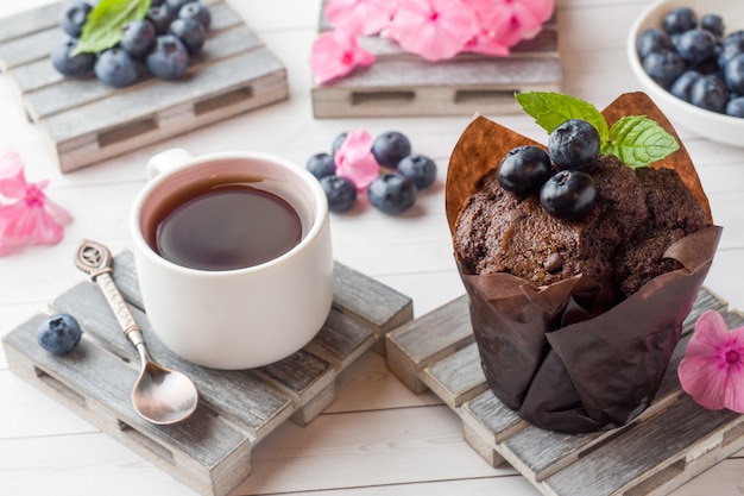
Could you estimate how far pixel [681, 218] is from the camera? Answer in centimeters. 48.5 centimetres
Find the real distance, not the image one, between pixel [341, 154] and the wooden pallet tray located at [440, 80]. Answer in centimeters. 5.9 centimetres
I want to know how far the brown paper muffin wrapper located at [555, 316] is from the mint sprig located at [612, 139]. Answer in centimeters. 6.0 centimetres
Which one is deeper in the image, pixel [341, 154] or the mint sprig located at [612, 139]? pixel [341, 154]
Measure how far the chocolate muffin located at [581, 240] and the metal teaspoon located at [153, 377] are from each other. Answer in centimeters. 14.5 centimetres
